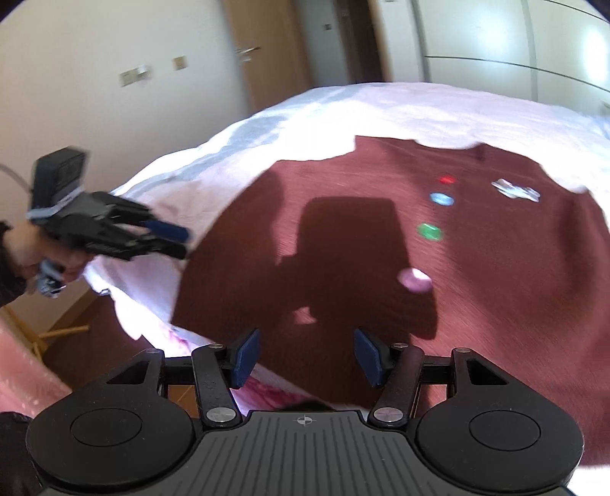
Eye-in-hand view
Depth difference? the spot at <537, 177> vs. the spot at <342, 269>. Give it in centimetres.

8.6 cm

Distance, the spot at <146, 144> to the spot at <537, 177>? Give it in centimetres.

175.1 cm

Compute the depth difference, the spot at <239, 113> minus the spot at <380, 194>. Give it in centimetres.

155.2 cm

